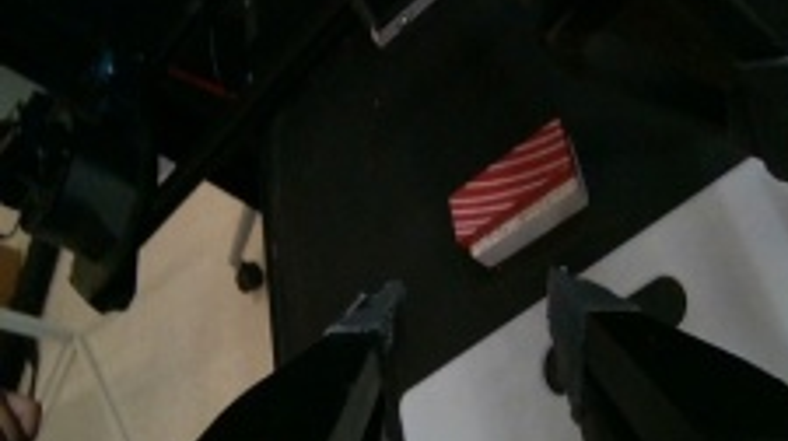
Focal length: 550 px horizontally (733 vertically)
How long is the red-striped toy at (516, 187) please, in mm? Approximately 76 millimeters.
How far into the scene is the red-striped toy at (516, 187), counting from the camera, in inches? Roughly 12 inches.
